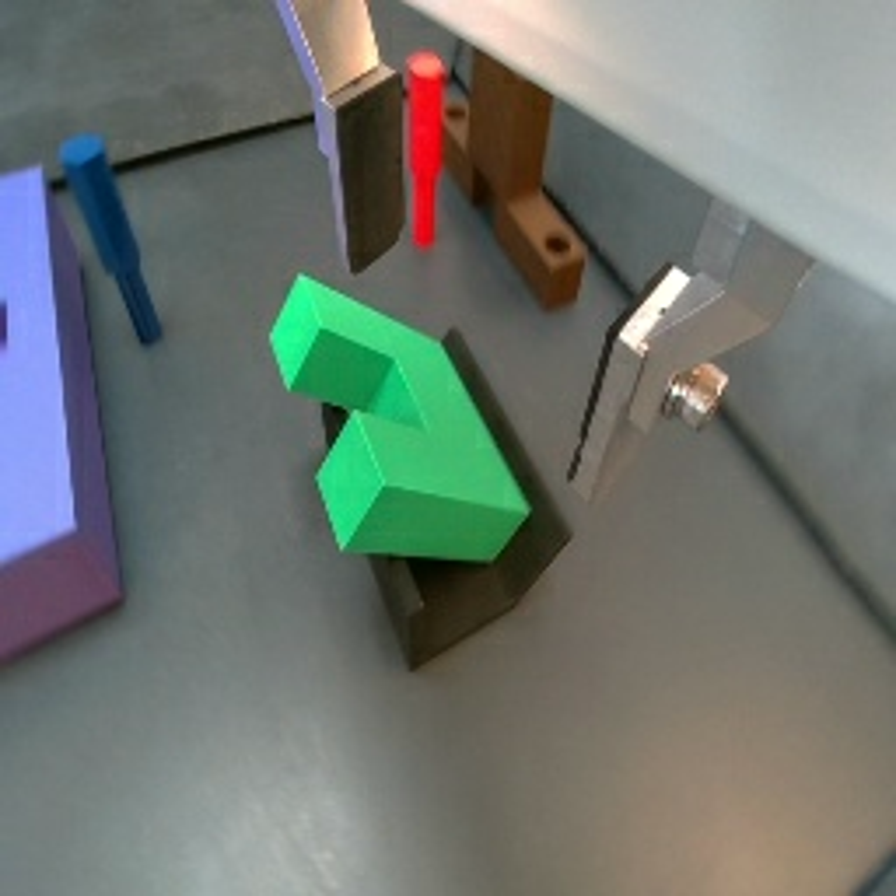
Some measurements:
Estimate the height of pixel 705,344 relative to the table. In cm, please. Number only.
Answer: 19.2
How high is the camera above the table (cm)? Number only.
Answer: 25.7
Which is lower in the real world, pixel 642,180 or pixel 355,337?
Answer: pixel 642,180
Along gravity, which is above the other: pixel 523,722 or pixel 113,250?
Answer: pixel 113,250
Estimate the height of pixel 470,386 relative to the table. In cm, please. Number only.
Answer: 3.2
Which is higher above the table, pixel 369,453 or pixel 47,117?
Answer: pixel 369,453
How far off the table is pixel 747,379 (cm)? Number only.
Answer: 1.9
